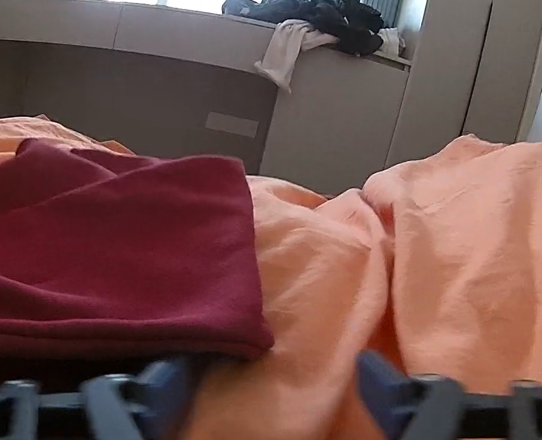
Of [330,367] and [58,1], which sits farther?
[58,1]

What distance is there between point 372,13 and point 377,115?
1.462ft

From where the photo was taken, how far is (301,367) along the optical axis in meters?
0.169

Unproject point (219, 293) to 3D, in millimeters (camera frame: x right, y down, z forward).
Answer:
(-20, 29, 172)

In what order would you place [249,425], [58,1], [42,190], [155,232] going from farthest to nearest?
[58,1] → [42,190] → [155,232] → [249,425]

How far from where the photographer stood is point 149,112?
213.1 cm

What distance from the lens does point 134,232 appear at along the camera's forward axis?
193mm

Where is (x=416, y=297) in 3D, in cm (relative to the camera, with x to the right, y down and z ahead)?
(7.6, 4.0, 22.1)

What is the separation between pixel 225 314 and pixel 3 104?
224.9 cm

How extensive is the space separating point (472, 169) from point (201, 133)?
1.787m

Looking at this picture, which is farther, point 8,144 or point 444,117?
point 444,117

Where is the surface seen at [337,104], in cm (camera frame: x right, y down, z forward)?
(24.6, -43.4, 162.4)

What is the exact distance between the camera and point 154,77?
2077 mm

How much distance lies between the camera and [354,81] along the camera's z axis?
1600mm

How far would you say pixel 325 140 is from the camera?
1.663 m

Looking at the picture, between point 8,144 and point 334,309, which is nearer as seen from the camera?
point 334,309

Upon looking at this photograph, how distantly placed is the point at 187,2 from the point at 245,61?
0.873 m

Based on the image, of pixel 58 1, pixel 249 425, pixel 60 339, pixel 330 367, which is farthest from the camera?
pixel 58 1

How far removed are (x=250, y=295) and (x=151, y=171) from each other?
4.47 inches

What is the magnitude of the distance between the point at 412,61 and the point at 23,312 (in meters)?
1.719

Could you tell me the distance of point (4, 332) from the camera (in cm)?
10.3

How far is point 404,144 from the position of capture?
65.83 inches

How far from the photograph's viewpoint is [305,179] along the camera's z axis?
5.588 feet
